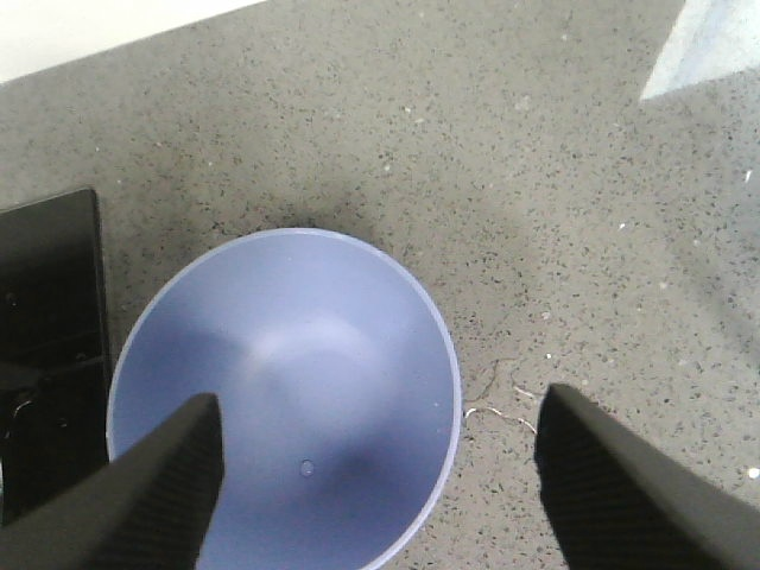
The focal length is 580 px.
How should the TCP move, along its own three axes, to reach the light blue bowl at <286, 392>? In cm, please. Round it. The hand-frame displacement from the fingertips to the light blue bowl at <286, 392> is 5 centimeters to the left, 10 centimeters down and 17 centimeters forward.
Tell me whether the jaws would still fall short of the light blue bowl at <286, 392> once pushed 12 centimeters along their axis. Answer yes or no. Yes
